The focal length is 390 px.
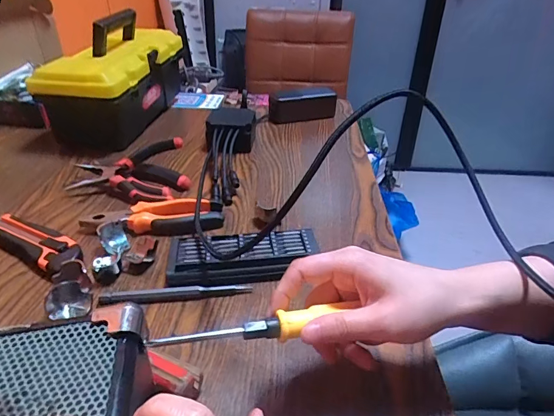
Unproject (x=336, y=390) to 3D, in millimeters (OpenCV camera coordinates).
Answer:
(46, 139, 301)

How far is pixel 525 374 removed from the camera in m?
0.485

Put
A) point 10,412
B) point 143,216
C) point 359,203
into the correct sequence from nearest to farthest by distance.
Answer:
point 10,412, point 143,216, point 359,203

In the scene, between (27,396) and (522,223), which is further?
(522,223)

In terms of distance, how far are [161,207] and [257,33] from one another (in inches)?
41.53

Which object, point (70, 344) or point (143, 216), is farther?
point (143, 216)

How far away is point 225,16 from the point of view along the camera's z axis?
5.007ft

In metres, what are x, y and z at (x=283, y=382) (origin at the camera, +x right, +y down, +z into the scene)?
(0.005, 0.135, 0.305)

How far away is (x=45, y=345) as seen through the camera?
0.215 metres

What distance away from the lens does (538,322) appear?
28.2cm

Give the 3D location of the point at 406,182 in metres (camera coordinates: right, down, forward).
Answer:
(0.612, -0.120, 1.811)

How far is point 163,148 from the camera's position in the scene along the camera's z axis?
0.535 m

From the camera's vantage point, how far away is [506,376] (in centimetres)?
48.8

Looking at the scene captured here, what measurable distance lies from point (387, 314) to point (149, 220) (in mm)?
302

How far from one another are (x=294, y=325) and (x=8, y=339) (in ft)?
0.531

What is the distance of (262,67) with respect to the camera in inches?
63.57

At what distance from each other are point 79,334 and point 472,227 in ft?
4.792

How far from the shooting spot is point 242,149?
2.064ft

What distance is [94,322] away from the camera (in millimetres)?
226

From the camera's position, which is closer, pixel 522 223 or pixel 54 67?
pixel 54 67

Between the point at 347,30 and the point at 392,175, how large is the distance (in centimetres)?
82.7

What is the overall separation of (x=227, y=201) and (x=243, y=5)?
3.747 ft

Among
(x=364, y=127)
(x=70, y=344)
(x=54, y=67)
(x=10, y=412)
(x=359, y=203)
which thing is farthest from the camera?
(x=364, y=127)
